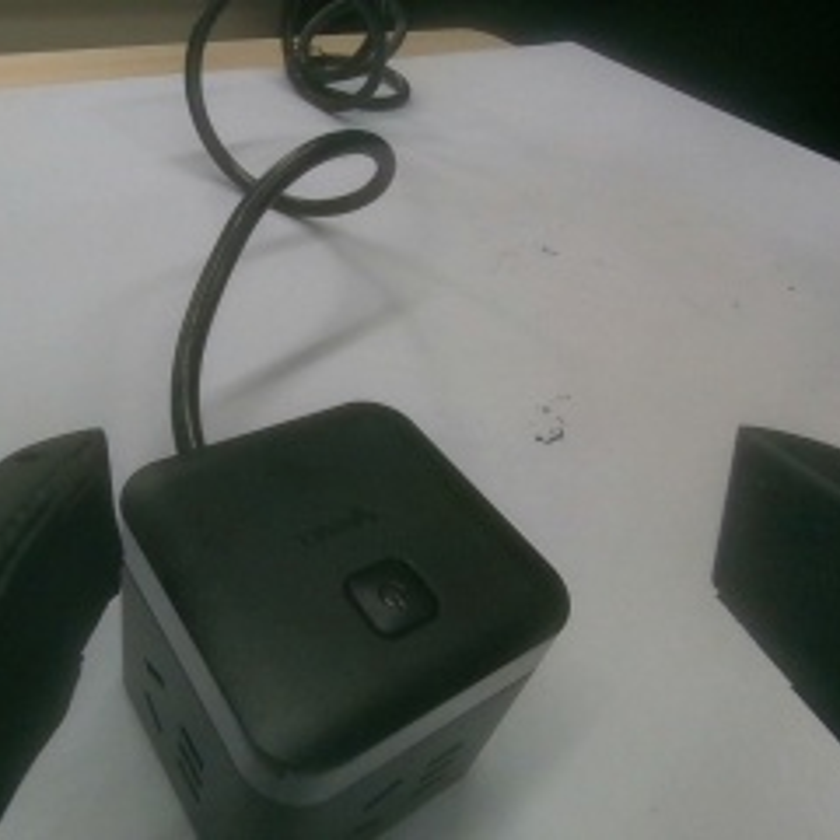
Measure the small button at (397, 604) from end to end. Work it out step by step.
Real size: about 1.2 cm
Endpoints: (369, 567), (416, 628)
Size in the image = sqrt((416 - 369)^2 + (628 - 567)^2) = 77 px
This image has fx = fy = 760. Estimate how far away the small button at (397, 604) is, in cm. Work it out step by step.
Distance from the camera = focal length * real size / size in the image = 760 * 1.2 / 77 = 11.8 cm
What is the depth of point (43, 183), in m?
0.307
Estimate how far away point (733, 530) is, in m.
0.096
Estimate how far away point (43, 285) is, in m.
0.259
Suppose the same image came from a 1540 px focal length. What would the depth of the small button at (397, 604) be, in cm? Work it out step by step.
Distance from the camera = focal length * real size / size in the image = 1540 * 1.2 / 77 = 24.0 cm
